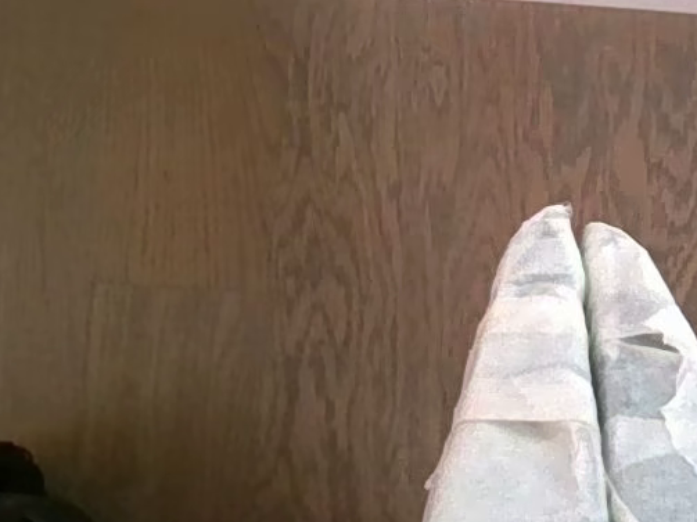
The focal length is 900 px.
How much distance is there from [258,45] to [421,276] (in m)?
0.206

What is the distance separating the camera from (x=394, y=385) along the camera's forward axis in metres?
0.646

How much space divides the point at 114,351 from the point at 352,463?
7.45 inches

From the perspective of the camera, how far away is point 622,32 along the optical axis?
63.6 centimetres

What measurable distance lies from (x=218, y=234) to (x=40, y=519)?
0.278 metres

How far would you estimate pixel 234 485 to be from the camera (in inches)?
25.88

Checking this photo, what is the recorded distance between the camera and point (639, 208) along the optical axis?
629 mm

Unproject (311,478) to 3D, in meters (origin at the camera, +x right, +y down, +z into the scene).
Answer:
(-0.025, 0.157, 0.650)

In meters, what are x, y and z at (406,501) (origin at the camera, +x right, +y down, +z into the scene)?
(0.043, 0.175, 0.645)

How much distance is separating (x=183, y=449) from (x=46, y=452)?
0.098 m

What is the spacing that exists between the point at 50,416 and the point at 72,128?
0.208 metres

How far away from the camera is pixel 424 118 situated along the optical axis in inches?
25.71

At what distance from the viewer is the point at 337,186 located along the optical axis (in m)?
0.659

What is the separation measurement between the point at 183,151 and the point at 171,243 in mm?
67

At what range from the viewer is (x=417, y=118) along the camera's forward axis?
0.654 metres

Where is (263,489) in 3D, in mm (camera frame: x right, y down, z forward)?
(-59, 165, 654)

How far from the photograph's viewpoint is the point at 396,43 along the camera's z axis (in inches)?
25.95

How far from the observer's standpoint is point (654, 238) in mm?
635
